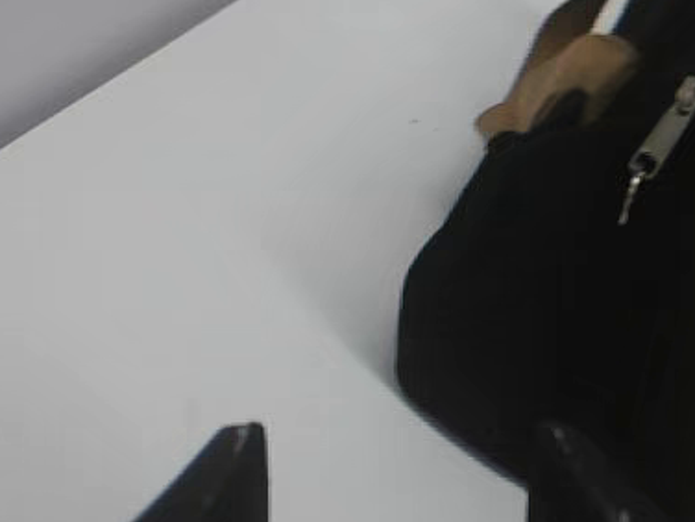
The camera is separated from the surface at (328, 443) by 0.447 meters.
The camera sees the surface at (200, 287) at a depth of 0.507 meters.
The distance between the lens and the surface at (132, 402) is 0.472 meters.
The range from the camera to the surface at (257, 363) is 0.476 meters.
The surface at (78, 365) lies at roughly 0.489 meters from the camera.
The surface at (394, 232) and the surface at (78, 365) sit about 0.185 meters from each other.
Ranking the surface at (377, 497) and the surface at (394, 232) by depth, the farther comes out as the surface at (394, 232).
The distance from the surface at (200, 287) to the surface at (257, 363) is 0.060 meters.
